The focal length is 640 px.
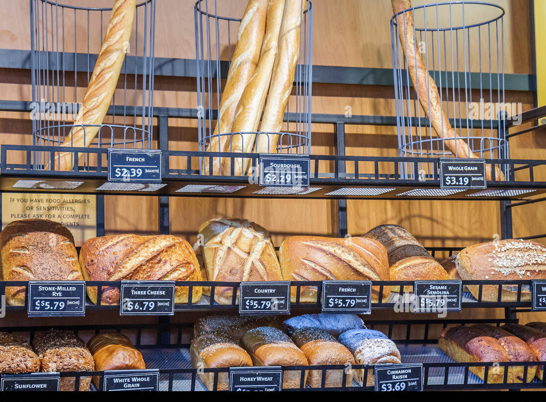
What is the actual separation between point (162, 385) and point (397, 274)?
80 cm

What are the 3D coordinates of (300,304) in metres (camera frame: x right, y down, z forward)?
(0.08, 0.29, 1.82)

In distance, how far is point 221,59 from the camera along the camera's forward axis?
7.68 ft

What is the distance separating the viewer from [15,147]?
5.28 feet

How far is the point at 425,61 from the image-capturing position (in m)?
2.41

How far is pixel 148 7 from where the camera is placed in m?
2.32

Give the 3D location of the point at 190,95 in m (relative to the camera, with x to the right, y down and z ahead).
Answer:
(-0.30, -0.38, 2.32)

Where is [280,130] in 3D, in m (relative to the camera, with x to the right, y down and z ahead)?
(0.03, -0.24, 2.18)

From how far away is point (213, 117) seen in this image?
7.53ft

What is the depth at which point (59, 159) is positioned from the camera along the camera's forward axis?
67.3 inches

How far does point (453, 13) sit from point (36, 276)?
187 cm

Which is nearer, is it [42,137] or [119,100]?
[42,137]

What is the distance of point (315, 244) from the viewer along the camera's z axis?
6.45 ft

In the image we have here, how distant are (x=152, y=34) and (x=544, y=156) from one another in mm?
1618

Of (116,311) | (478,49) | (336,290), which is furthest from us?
(478,49)

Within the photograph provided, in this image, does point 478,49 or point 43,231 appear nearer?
point 43,231

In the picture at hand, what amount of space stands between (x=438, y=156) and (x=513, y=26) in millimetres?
858

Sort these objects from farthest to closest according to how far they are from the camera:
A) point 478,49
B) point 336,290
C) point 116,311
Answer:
point 478,49, point 116,311, point 336,290

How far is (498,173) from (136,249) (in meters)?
1.18

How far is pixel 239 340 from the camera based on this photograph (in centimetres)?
204

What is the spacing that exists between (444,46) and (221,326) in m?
1.31

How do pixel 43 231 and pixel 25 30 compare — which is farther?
pixel 25 30

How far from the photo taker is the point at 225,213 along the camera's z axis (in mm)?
2337
